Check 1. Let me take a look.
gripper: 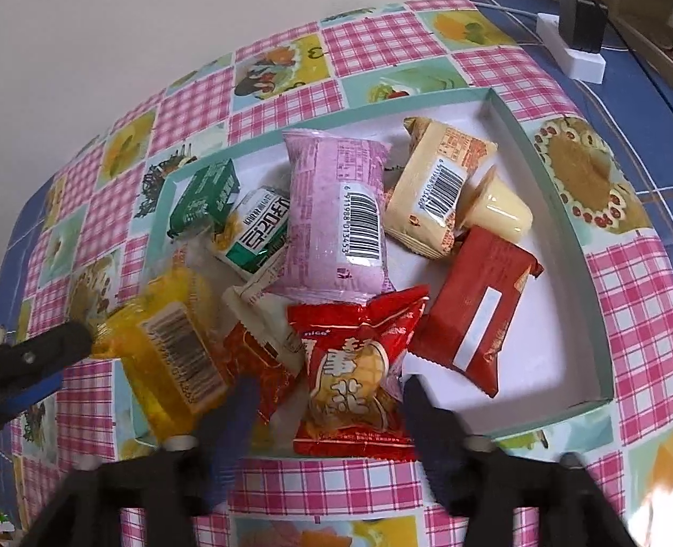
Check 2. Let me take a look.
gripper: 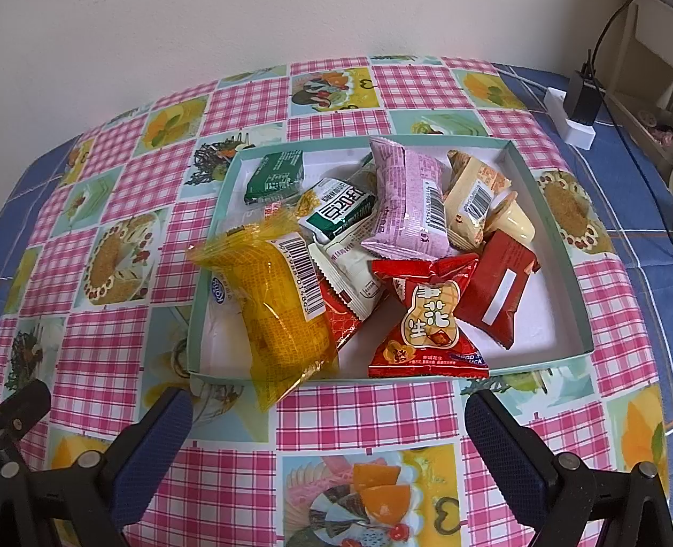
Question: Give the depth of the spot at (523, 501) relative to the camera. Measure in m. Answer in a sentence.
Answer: From the viewpoint of this photo, the spot at (523, 501) is 0.060 metres away.

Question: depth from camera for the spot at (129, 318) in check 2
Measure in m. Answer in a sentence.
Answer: The spot at (129, 318) in check 2 has a depth from the camera of 0.261 metres.

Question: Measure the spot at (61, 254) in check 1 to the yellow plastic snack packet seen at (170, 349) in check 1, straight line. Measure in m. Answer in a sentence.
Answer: Taking depth into account, the spot at (61, 254) in check 1 and the yellow plastic snack packet seen at (170, 349) in check 1 are 0.393 metres apart.

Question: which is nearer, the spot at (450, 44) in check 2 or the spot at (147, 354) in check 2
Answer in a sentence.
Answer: Comparing the spot at (450, 44) in check 2 and the spot at (147, 354) in check 2, the smaller distance from the camera belongs to the spot at (147, 354) in check 2.

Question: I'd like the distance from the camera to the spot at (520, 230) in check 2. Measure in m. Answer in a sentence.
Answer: The range from the camera to the spot at (520, 230) in check 2 is 0.237 metres.

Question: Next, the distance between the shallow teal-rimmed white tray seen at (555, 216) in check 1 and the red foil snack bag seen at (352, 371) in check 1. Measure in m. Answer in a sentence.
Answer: The red foil snack bag seen at (352, 371) in check 1 lies at a distance from the shallow teal-rimmed white tray seen at (555, 216) in check 1 of about 0.153 metres.

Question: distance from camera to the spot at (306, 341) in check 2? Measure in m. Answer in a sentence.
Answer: The distance from the camera to the spot at (306, 341) in check 2 is 0.173 metres.

